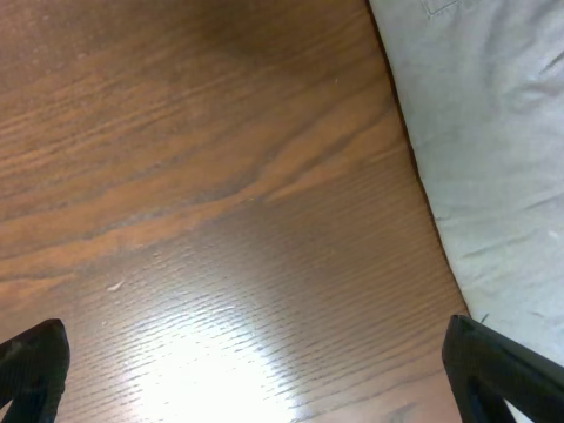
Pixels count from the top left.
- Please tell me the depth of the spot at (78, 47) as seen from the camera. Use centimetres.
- around 23.6 centimetres
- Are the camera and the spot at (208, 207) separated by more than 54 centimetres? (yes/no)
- no
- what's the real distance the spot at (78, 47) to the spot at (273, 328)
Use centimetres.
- around 23.1 centimetres
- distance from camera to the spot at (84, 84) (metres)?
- around 0.239 metres
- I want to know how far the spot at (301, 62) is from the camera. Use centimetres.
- around 25.7 centimetres
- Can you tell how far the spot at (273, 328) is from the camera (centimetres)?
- around 27.2 centimetres
